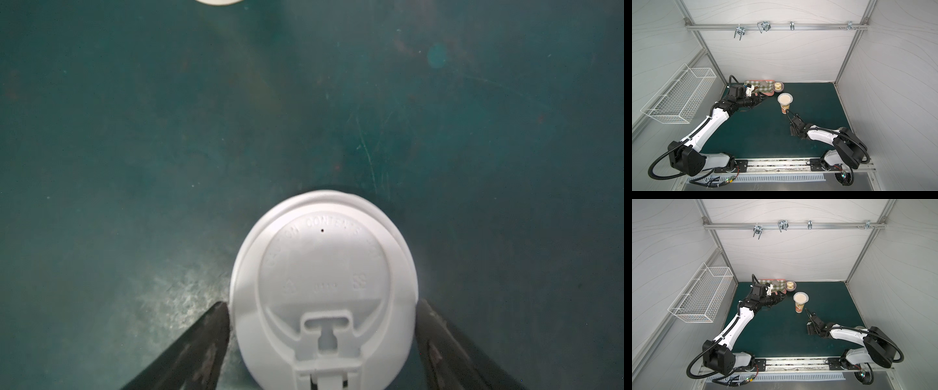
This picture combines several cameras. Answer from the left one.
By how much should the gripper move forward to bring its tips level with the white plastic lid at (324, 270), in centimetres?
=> 1.3 cm.
